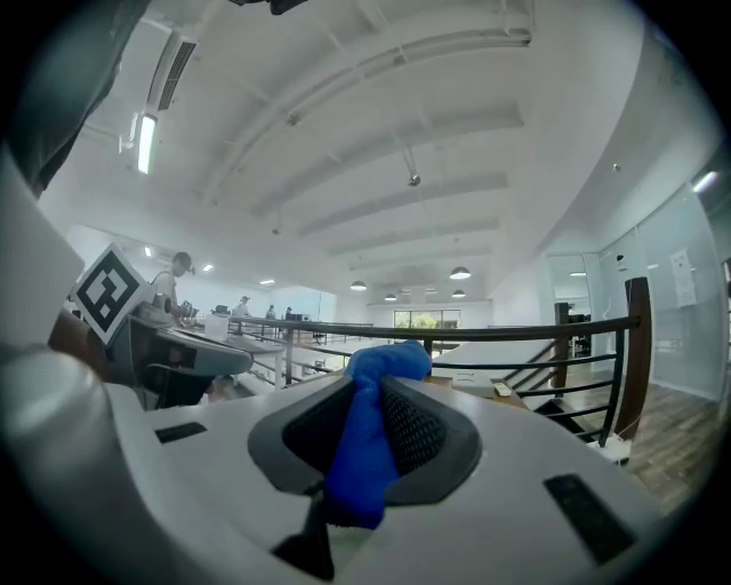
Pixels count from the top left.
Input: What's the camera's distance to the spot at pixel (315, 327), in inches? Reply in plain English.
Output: In this image, the depth of the spot at pixel (315, 327) is roughly 60.4in.
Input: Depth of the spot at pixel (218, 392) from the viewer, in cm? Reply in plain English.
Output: The estimated depth of the spot at pixel (218, 392) from the camera is 161.8cm.
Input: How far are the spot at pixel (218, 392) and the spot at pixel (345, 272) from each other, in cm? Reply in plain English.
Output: The spot at pixel (345, 272) lies at a distance from the spot at pixel (218, 392) of about 505.5cm.
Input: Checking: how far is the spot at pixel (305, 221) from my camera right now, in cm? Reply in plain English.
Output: Relative to the camera, the spot at pixel (305, 221) sits at a depth of 429.0cm.
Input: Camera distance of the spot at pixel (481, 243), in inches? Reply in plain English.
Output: Relative to the camera, the spot at pixel (481, 243) sits at a depth of 173.4in.
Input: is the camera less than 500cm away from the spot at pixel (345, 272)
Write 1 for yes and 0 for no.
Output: 0
